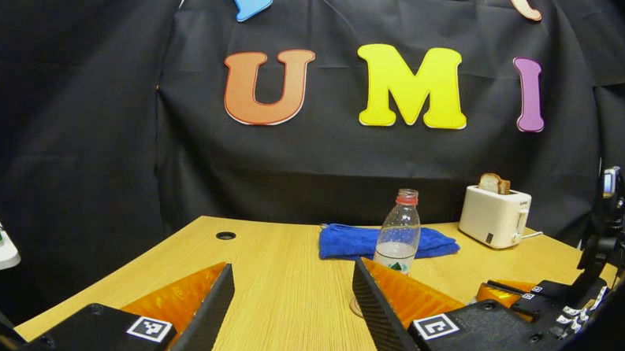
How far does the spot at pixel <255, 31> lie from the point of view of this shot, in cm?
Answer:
It's about 69.0 centimeters away.
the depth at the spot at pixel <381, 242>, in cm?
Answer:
Roughly 30.8 centimeters from the viewpoint.
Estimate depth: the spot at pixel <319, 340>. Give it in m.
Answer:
0.251 meters, roughly.
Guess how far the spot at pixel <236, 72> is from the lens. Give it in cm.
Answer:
Approximately 69.5 centimeters.
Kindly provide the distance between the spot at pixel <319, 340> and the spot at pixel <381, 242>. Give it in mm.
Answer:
I get 169 millimeters.
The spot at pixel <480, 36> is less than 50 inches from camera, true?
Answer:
Yes
